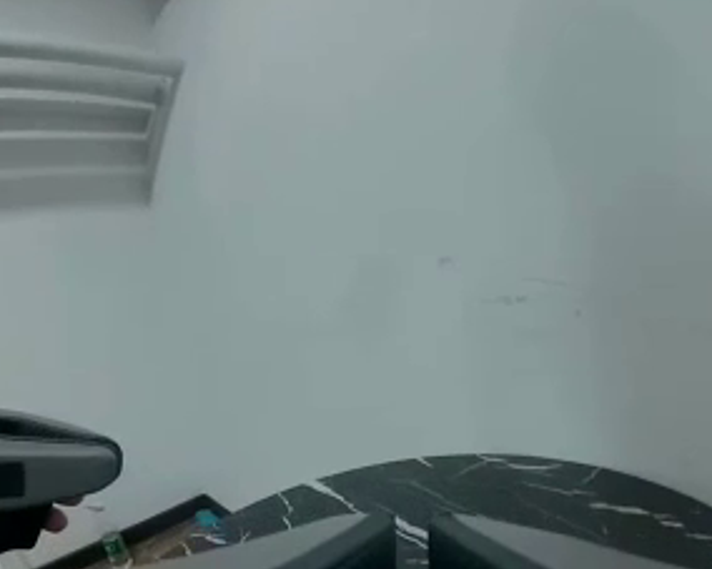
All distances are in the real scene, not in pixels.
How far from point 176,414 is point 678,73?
6.865 ft

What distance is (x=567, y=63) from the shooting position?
49.2cm

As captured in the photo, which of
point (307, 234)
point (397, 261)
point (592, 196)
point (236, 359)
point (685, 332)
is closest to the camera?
point (685, 332)

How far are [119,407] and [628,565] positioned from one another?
6.397ft

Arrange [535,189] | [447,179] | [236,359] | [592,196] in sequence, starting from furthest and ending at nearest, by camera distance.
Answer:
[236,359]
[447,179]
[535,189]
[592,196]

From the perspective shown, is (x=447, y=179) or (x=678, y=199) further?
(x=447, y=179)

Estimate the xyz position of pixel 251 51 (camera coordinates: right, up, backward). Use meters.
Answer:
(-0.323, 0.703, -1.067)

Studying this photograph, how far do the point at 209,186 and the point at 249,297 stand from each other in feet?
1.426

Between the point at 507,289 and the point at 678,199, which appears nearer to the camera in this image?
the point at 678,199

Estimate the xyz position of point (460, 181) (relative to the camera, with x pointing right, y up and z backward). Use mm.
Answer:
(179, 183, -643)

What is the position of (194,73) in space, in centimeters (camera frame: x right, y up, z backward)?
(-62.4, 80.4, -134.0)

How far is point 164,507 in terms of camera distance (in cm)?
159.4

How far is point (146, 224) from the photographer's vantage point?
1.747m

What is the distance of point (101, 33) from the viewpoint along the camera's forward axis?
4.988 ft

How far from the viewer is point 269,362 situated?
3.592ft

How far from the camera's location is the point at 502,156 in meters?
0.582

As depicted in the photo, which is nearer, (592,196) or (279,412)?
(592,196)

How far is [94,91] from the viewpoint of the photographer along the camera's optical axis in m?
1.340

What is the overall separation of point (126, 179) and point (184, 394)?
1.048 m

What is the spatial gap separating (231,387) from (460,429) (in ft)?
2.906

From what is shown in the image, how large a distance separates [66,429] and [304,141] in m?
0.848

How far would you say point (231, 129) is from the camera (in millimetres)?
1154

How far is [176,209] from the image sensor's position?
1490 millimetres
